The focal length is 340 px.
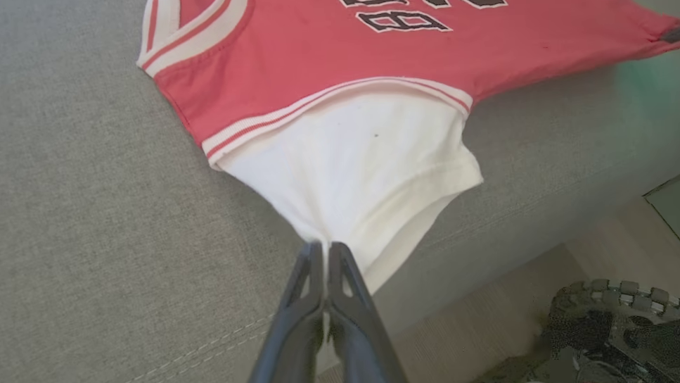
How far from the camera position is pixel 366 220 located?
0.13 m

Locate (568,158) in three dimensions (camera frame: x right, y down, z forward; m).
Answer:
(0.187, -0.026, 0.289)

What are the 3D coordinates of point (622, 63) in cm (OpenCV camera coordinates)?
(28.0, -12.7, 35.4)

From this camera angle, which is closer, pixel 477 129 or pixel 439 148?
pixel 439 148

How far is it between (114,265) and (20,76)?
0.441 ft

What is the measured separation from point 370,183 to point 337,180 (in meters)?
0.01

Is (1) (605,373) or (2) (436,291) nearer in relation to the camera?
(2) (436,291)

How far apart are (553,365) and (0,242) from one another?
53.8cm

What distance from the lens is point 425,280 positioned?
0.22 metres

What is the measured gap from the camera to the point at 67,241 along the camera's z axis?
0.17 m

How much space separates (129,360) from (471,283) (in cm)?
21.5

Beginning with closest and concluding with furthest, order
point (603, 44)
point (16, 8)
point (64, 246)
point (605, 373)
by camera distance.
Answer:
1. point (64, 246)
2. point (16, 8)
3. point (603, 44)
4. point (605, 373)

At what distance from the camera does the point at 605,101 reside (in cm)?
32.5

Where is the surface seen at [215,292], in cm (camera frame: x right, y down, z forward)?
(-6.7, 5.4, 17.7)

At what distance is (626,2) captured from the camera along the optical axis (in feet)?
1.16

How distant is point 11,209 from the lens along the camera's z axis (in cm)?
16.4

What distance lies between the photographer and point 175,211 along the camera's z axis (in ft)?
0.61

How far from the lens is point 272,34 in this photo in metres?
0.25

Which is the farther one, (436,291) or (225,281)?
(436,291)

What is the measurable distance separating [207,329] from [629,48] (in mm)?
387

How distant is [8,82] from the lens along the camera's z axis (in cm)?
19.3

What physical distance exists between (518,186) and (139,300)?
26.2 cm

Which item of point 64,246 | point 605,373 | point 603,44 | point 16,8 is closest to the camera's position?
point 64,246
